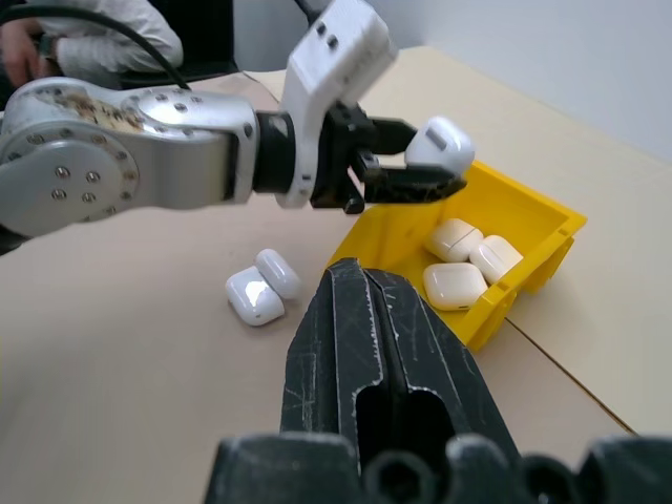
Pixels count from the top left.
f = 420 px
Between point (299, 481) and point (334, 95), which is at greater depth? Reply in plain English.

Of point (299, 481) and point (334, 95), the one farther from the camera is point (334, 95).

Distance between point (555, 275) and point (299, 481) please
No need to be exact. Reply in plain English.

The direct distance between point (555, 275) and point (299, 481) works out to 15 inches.

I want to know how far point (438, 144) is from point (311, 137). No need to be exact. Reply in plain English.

The distance separating point (438, 144) and point (311, 137) is roughly 4 inches.

